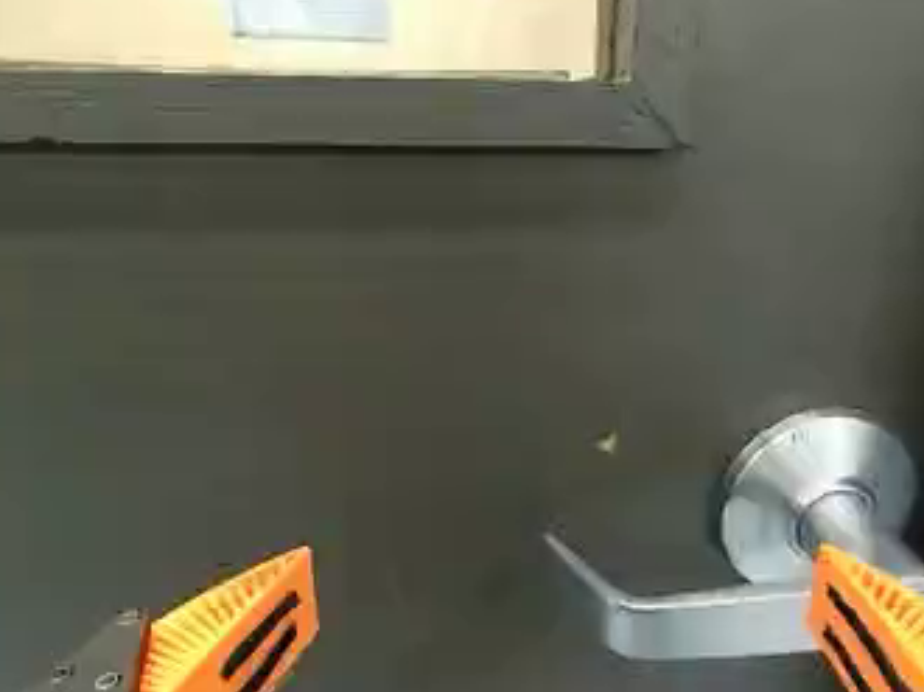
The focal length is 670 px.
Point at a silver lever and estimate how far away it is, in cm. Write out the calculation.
Location: (821, 480)
Opposite edges: (722, 482), (783, 654)
Size in pixels = √((783 − 722)² + (654 − 482)²) = 182 px
Physical size ≈ 7.4 cm
Distance = focal length × physical size / size in pixels = 670 × 7.4 / 182 = 27.2 cm
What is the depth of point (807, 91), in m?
0.23
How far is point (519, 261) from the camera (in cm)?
23.6
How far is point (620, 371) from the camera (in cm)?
25.8
